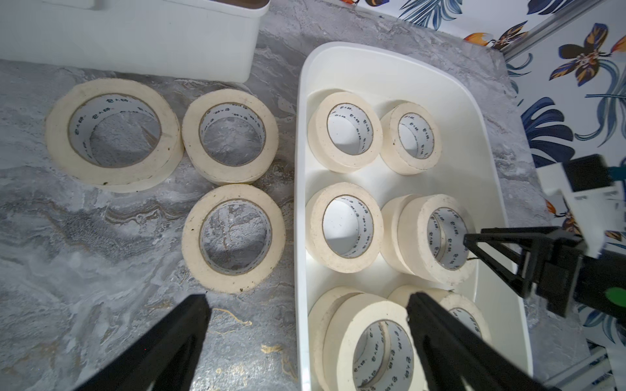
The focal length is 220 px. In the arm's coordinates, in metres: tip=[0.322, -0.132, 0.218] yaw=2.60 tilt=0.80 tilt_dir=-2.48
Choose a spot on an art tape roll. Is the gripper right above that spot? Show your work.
Art tape roll: pixel (101, 98)
Spot straight below the gripper: (256, 269)
Offset right in the picture ≈ -0.174 m
Offset up in the picture ≈ 0.169 m
Picture right, in the arm's axes = (cos(yaw), sin(yaw)) = (cos(2.60), sin(2.60)) = (-0.857, 0.516)
Picture up, in the arm's axes = (-sin(yaw), cos(yaw)) = (-0.516, -0.857)
Move = offset right × picture right + offset up × picture up = -0.174 × (-0.857, 0.516) + 0.169 × (-0.516, -0.857) = (0.062, -0.235) m
Goal = tip + move = (0.322, -0.132) + (0.062, -0.235) = (0.384, -0.367) m
Distance to move = √(0.062² + (-0.235)²) = 0.243 m
Lined up (within 0.02 m)? 0.243 ≥ 0.02, so no
